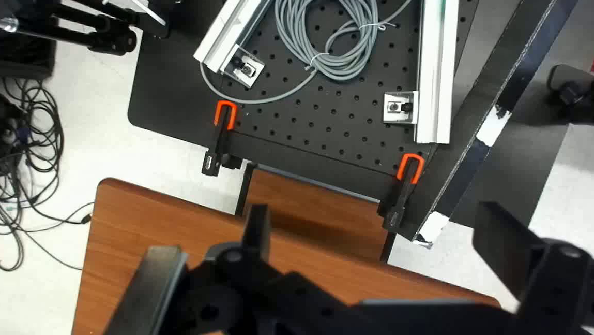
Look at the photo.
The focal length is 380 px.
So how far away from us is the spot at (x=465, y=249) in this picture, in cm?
111 centimeters
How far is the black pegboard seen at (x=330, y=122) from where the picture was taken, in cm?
52 centimeters
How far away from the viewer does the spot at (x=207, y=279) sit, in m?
0.11 meters
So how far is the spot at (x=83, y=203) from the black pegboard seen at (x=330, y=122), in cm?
132 centimeters
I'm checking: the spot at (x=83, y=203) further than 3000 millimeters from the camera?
Nope
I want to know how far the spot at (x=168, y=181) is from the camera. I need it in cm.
140 centimeters
